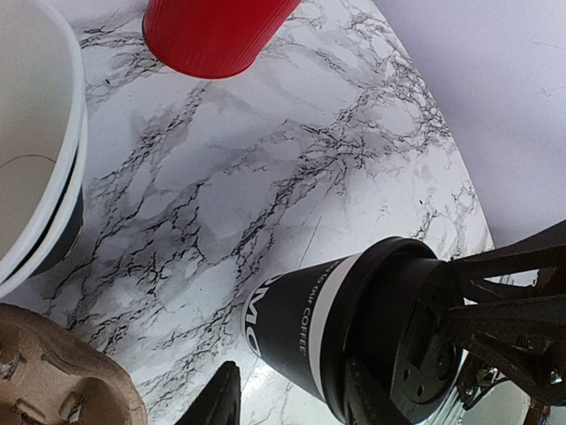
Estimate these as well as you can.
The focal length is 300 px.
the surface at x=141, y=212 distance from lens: 170 millimeters
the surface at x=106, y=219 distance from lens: 158 millimeters
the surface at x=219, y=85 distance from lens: 216 millimeters
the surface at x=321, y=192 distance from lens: 250 millimeters
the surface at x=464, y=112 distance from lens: 433 millimeters
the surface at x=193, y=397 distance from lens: 163 millimeters
